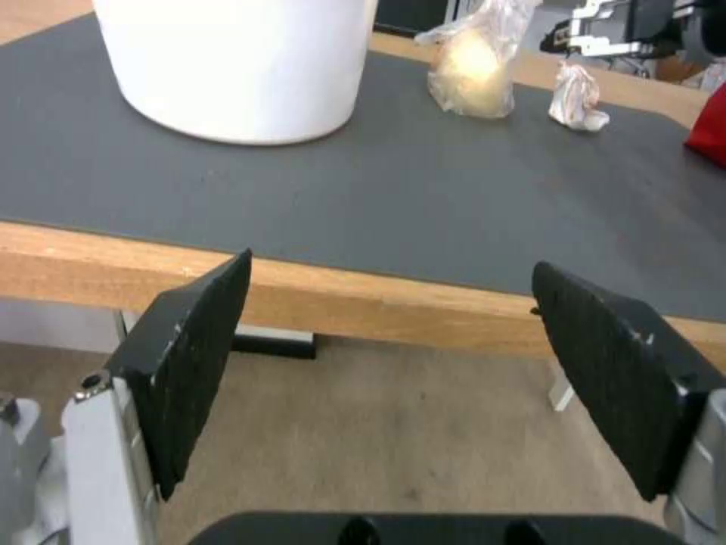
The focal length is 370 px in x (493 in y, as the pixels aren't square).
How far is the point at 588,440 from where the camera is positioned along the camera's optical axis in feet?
3.686

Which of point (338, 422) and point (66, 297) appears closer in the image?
point (66, 297)

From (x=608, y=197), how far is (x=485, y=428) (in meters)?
0.871

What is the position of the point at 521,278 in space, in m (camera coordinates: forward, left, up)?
(0.220, -0.095, -0.002)

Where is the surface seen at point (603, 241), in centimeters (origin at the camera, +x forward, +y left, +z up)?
(26.6, -17.6, 1.8)

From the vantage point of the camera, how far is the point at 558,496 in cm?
98.7

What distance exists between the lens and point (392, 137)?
321 millimetres

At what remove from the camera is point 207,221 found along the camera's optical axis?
202 millimetres

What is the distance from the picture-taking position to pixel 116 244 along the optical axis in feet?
0.592

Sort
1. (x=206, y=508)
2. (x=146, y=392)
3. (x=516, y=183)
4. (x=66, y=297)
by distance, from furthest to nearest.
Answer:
(x=206, y=508) > (x=516, y=183) > (x=66, y=297) > (x=146, y=392)

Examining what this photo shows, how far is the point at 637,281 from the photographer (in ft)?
0.783

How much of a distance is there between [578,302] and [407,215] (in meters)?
0.146

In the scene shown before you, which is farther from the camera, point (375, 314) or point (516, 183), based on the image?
point (516, 183)

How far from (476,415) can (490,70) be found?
903mm

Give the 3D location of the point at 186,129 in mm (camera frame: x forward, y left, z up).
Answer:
(244, 118, 73)

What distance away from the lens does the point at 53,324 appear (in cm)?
102.1

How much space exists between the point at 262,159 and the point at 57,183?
0.115m

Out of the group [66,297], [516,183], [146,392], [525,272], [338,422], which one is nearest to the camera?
[146,392]

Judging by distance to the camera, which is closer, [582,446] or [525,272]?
[525,272]

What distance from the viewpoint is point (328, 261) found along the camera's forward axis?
200 mm

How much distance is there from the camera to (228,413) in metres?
0.984

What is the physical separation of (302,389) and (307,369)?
0.058 metres

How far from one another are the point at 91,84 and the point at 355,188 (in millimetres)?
217
